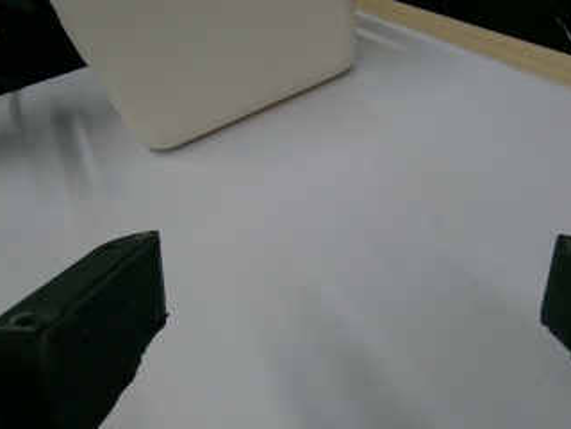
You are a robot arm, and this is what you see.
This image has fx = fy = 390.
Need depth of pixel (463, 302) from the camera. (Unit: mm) 206 millimeters
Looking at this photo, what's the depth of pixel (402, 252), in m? 0.237 meters
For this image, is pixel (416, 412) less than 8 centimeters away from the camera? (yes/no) No
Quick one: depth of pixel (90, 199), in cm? 34.2 centimeters
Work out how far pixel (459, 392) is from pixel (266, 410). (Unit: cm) 9.3 centimeters
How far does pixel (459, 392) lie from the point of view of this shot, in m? 0.176 meters
